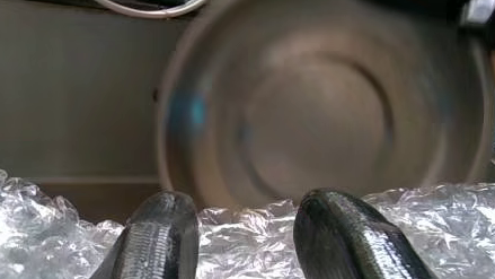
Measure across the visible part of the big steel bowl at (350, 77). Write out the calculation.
Real span ≈ 19.1 cm
Edges: (160, 98), (488, 62)
Span in pixels = √((488 - 160)² + (98 - 62)²) = 330 px
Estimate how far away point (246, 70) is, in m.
0.293
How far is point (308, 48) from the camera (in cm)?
28.8
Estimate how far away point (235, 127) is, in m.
0.299
